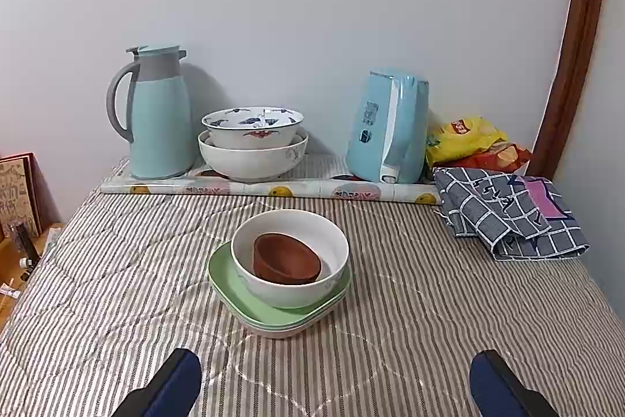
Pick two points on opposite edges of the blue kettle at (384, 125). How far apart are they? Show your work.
True size: about 12.9 cm
Opposite edges: (354, 120), (426, 133)
Apparent size = sqrt((426 - 354)^2 + (133 - 120)^2) = 73 px
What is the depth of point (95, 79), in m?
0.549
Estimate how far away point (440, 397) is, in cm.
32.3
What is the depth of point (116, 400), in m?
0.272
